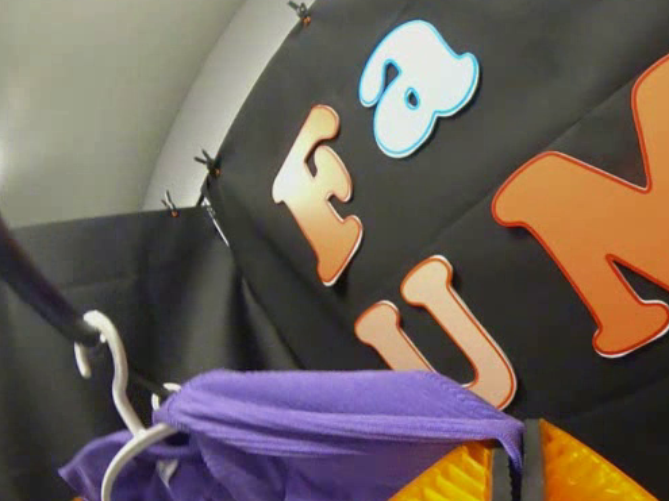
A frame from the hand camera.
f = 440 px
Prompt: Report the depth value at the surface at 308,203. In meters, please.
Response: I'd estimate 0.946 meters.

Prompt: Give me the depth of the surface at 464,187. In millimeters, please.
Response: It's 646 millimeters away.

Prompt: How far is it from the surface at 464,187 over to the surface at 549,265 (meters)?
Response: About 0.196 meters, straight-line.

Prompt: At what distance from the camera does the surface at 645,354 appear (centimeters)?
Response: Approximately 45.3 centimeters.

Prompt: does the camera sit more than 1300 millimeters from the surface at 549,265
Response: no

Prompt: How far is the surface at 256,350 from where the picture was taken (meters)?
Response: The surface at 256,350 sits about 1.100 meters away.

